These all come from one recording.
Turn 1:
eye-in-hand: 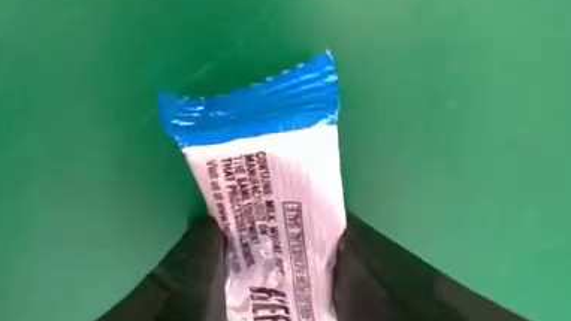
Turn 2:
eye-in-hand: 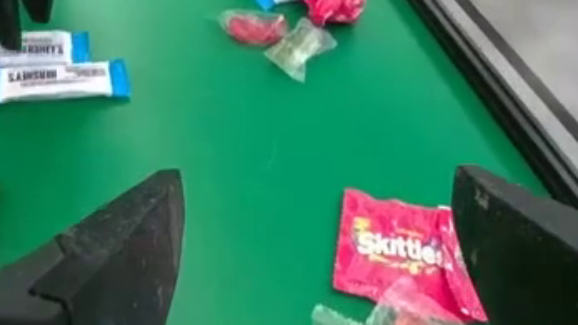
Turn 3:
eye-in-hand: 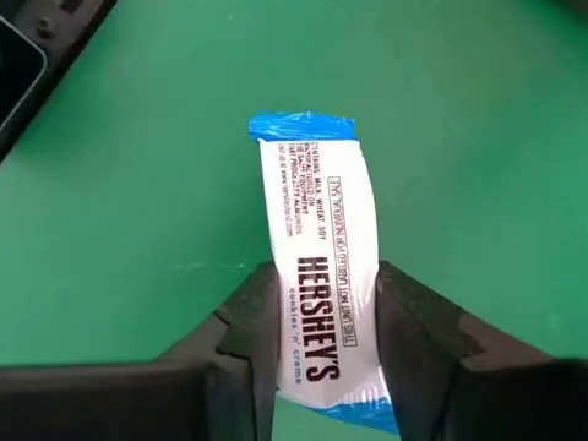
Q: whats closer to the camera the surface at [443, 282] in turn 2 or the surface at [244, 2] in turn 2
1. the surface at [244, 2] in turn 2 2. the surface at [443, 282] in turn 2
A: 2. the surface at [443, 282] in turn 2
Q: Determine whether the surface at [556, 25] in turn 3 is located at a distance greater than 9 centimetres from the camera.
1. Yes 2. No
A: 1. Yes
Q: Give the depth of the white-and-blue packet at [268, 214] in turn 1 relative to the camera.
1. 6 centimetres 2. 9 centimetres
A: 2. 9 centimetres
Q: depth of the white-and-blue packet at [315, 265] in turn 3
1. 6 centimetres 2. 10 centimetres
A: 2. 10 centimetres
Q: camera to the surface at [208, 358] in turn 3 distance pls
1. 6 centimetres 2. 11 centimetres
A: 1. 6 centimetres
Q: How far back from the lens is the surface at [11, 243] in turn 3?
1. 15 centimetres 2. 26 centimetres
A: 1. 15 centimetres
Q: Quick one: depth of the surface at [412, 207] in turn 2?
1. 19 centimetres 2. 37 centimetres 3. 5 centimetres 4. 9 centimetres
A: 2. 37 centimetres
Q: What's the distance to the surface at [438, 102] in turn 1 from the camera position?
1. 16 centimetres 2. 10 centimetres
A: 2. 10 centimetres
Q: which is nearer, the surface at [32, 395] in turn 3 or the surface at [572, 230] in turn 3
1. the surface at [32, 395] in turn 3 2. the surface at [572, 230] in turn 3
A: 1. the surface at [32, 395] in turn 3
